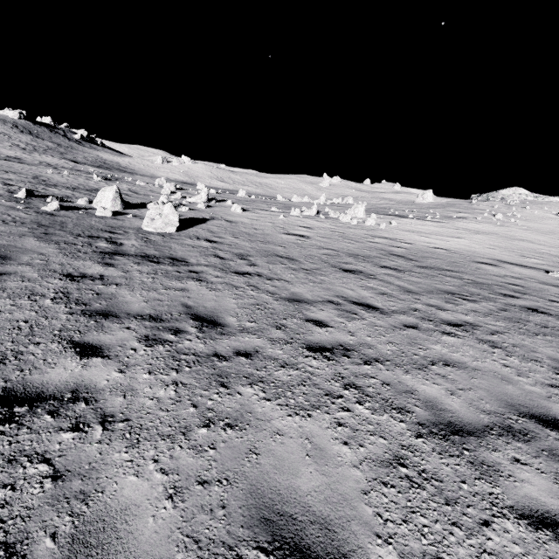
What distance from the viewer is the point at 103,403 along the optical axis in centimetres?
327

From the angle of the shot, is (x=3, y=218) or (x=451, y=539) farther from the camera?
(x=3, y=218)

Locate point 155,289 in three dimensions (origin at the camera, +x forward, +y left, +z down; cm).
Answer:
(649, 289, 23)

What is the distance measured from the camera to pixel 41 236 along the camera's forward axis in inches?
358

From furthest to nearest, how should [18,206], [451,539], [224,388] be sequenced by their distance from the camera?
[18,206], [224,388], [451,539]

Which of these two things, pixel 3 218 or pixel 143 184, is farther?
pixel 143 184

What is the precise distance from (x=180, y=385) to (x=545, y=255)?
2364 centimetres

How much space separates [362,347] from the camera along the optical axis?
535 cm

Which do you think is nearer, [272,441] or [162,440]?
[162,440]

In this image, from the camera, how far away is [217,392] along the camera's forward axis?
371 centimetres

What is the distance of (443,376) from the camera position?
4.79 m

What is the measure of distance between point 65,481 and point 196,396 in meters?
1.42

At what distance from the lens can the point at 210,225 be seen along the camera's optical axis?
15227 mm

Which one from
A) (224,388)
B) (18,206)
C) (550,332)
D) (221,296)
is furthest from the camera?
(18,206)

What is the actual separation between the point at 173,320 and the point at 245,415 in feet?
8.52

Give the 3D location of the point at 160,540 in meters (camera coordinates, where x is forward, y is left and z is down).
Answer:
(2.15, 0.92, 2.01)

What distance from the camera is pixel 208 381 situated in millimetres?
3883

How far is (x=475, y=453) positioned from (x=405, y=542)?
1.63m

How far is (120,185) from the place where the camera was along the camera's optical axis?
97.3 ft

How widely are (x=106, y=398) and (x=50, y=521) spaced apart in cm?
130

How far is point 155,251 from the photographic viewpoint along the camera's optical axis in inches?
366

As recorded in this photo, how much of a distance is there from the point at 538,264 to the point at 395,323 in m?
14.7

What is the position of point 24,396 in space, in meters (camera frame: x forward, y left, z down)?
(3.18, 2.90, 1.34)
